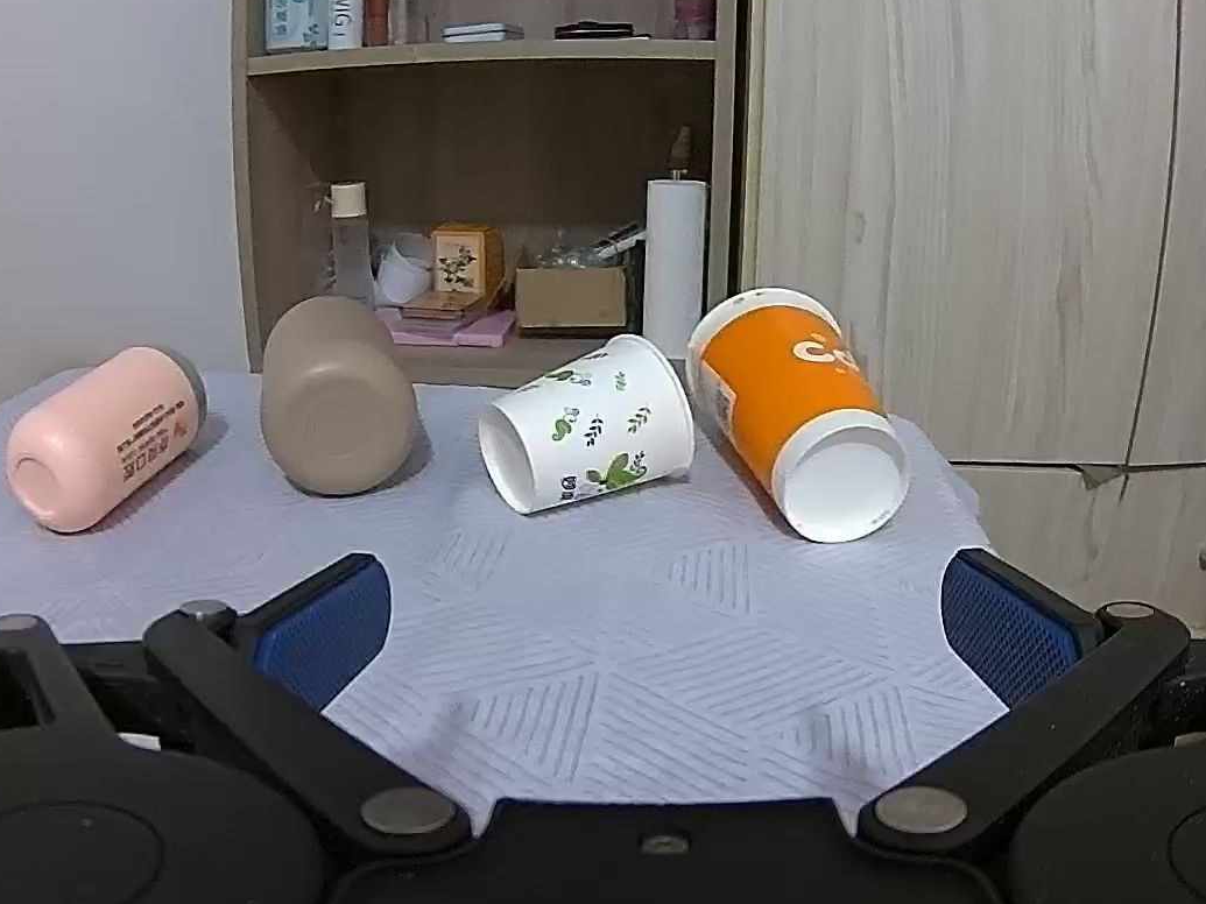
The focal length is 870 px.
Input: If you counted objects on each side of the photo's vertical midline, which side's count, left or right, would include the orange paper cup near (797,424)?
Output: right
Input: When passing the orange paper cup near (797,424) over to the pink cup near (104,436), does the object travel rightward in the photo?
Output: no
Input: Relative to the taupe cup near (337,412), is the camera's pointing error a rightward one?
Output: yes
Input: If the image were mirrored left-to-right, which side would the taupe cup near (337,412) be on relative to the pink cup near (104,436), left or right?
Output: left
